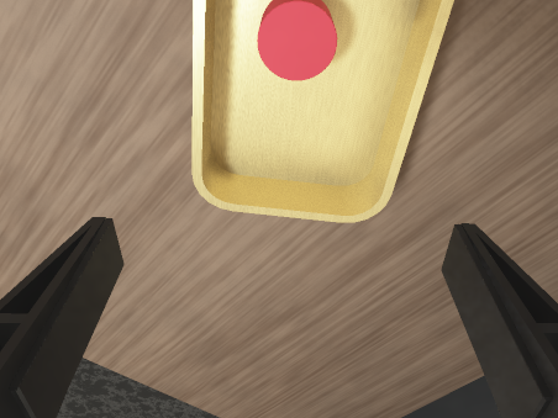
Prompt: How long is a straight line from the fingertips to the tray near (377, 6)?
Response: About 24.7 centimeters.

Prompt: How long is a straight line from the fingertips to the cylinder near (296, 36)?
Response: About 20.4 centimeters.

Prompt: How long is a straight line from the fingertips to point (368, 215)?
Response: About 25.7 centimeters.

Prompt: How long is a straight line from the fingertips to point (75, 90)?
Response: About 30.1 centimeters.

